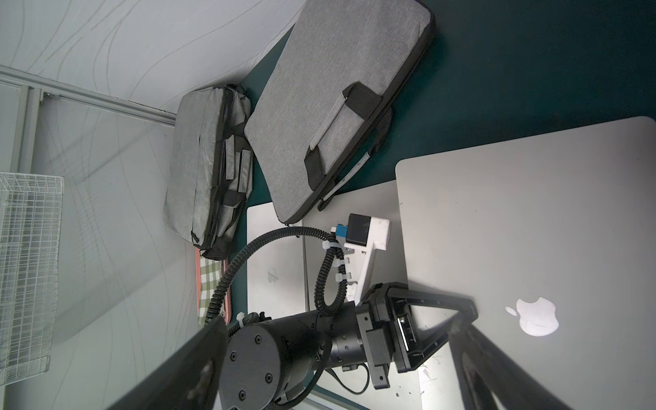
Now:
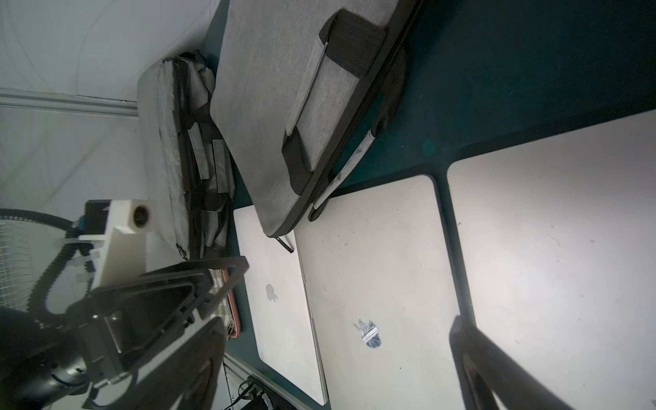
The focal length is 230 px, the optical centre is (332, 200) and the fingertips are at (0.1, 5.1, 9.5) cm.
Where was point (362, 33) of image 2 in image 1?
[368, 96]
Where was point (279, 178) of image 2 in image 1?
[299, 179]
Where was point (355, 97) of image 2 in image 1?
[360, 130]
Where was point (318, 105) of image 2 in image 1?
[336, 133]
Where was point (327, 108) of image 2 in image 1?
[342, 135]
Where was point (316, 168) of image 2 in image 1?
[328, 173]
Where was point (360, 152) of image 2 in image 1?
[359, 164]
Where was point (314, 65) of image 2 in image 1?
[337, 109]
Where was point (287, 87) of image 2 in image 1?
[314, 119]
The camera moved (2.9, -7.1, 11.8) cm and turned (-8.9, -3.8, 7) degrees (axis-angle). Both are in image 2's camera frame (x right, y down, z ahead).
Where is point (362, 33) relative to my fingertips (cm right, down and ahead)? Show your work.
In image 1: (368, 96)
Lens distortion: small, but non-square pixels can throw off triangulation
Depth ≈ 19.4 cm
Right of the camera ≈ 2.5 cm
Down from the camera ≈ -13.1 cm
From the fingertips = (right, down, depth) - fingertips = (2.5, -13.1, 19.4) - (0.1, 5.1, 9.5) = (2.4, -18.2, 9.9) cm
Between the fingers? no
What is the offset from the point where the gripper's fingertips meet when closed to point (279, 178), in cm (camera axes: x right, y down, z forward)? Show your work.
In image 1: (299, 179)
Lens distortion: small
Without the rotation = (299, 179) rotated by (8.9, 3.8, -7) degrees = (309, 146)
Parallax in y = 146 - 178 = -32 px
Pixels from centre = 146 - 200 = -54 px
Depth = (focal length * move down - pixels from centre * move ahead) / parallax = (230 * (-7.1) - (-54) * 11.8) / (-32) = (-1633 - (-637.2)) / (-32) = -995.8 / (-32) = 31.1 cm
Right of the camera ≈ -7.1 cm
Down from the camera ≈ -2.8 cm
From the fingertips = (right, down, depth) - fingertips = (-7.1, -2.8, 31.1) - (0.1, 5.1, 9.5) = (-7.2, -7.9, 21.6) cm
Between the fingers? no
